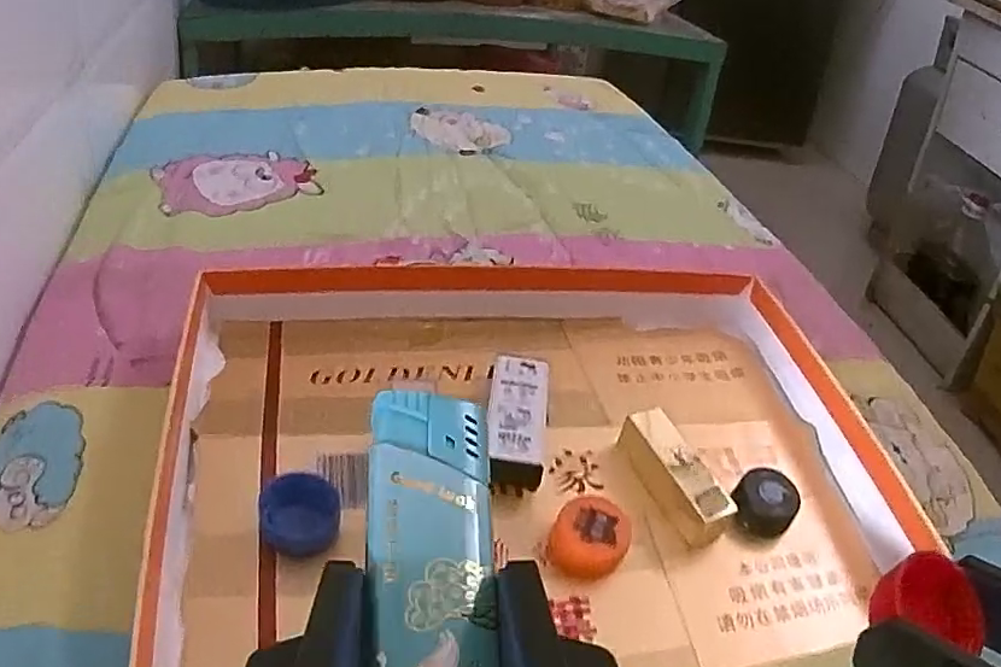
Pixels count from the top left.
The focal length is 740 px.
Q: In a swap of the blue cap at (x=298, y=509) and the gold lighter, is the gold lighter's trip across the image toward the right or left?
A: left
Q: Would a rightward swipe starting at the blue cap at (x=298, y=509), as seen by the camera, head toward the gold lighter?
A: yes
